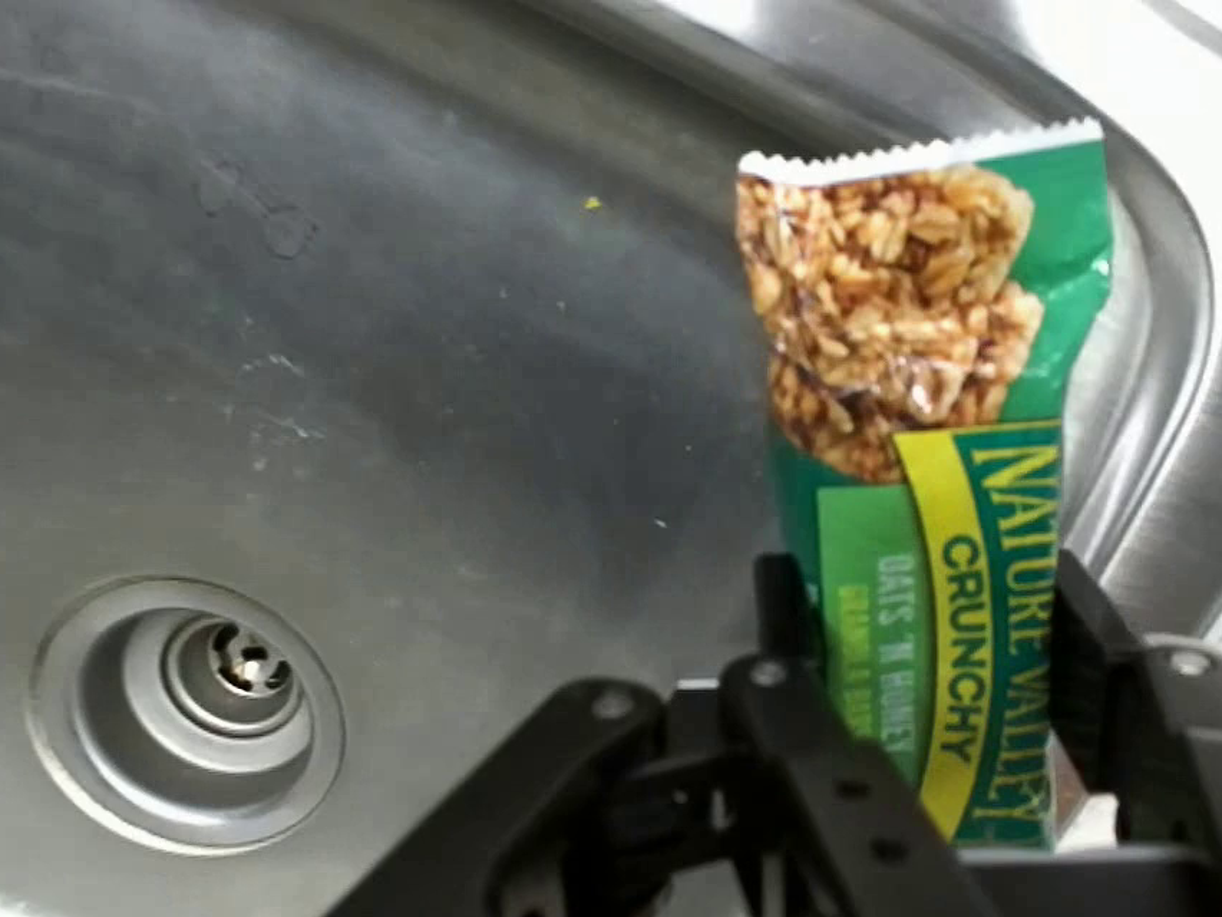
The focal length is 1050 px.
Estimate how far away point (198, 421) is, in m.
0.35
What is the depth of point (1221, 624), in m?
0.23
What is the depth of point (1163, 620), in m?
0.22
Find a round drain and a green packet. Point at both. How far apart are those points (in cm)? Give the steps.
Round drain: pixel (184, 708), depth ~ 41.1 cm
Green packet: pixel (930, 246), depth ~ 13.4 cm
Difference across the image ~ 26.4 cm
Depth difference = 41.1 - 13.4 = 27.7 cm
Total distance = sqrt(difference across the image**2 + depth difference**2) = sqrt(26.4**2 + 27.7**2) = 38.3 cm
